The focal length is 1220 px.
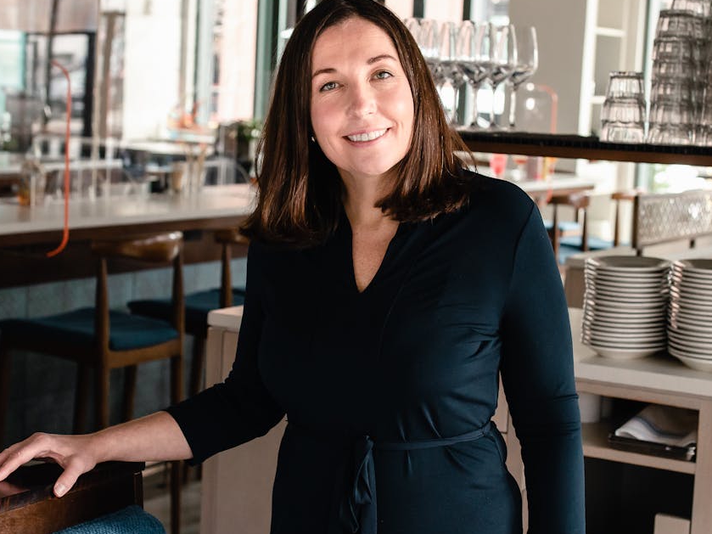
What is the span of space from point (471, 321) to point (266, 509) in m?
1.36

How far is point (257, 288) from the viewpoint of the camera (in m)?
1.72

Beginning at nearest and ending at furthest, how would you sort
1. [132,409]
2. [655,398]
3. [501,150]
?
[655,398] < [501,150] < [132,409]

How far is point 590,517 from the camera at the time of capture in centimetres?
266

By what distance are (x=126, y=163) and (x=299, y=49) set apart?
4.61 meters

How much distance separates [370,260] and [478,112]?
4.74 ft

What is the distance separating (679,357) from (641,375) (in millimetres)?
111

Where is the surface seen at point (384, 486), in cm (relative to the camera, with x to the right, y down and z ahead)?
(4, 28, 154)

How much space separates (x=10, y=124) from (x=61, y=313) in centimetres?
345

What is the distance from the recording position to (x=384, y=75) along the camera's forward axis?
1589 mm

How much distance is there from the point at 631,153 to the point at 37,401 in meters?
2.69

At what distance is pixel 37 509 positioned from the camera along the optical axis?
1.31 metres

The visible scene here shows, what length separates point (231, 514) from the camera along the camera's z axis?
2814 mm

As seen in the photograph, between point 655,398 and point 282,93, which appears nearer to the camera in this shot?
point 282,93

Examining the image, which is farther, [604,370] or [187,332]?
[187,332]

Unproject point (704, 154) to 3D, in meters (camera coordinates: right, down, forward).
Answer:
(0.73, -0.23, 2.55)

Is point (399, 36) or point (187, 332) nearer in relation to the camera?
point (399, 36)

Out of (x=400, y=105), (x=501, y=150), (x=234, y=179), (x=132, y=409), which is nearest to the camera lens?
(x=400, y=105)

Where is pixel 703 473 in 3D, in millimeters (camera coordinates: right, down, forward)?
(655, 389, 2323)

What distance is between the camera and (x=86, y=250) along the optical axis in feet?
15.5

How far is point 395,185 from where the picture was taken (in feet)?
5.37

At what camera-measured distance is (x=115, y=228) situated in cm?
469

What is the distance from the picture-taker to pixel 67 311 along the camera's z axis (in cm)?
471
